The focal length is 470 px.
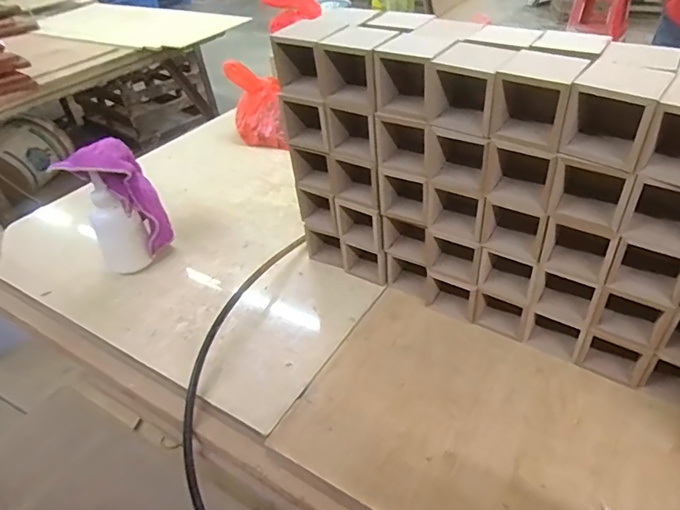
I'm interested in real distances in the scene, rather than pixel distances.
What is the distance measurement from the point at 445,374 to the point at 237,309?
0.268m

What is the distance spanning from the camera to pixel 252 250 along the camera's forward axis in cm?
70.3

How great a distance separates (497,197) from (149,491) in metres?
0.673

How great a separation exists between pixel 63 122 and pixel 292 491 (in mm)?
2592

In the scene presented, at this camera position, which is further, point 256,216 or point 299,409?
point 256,216

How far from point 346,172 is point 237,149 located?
16.13 inches

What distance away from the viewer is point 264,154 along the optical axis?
35.55 inches

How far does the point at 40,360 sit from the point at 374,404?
1.299m

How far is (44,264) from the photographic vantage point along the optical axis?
0.709 meters

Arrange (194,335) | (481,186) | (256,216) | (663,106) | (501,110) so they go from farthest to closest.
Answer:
1. (256,216)
2. (194,335)
3. (481,186)
4. (501,110)
5. (663,106)

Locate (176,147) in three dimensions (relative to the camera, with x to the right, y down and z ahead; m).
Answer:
(-0.312, -0.212, 0.951)

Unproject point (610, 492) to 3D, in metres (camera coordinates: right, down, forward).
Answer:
(0.237, 0.208, 0.400)

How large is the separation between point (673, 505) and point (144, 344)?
0.561 meters

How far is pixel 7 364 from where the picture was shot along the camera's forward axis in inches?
59.34

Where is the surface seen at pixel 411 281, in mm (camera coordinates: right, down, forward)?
(97, 35, 617)

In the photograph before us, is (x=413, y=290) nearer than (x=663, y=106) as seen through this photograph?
No

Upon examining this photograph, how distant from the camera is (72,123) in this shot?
95.60 inches

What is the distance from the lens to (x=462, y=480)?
427 mm

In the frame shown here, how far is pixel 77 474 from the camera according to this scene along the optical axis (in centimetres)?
77.1

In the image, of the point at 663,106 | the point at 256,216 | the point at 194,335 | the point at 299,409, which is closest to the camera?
the point at 663,106

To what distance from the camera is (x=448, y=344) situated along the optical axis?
537 mm

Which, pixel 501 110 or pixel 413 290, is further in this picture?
pixel 413 290

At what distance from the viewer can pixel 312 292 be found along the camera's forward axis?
625 millimetres
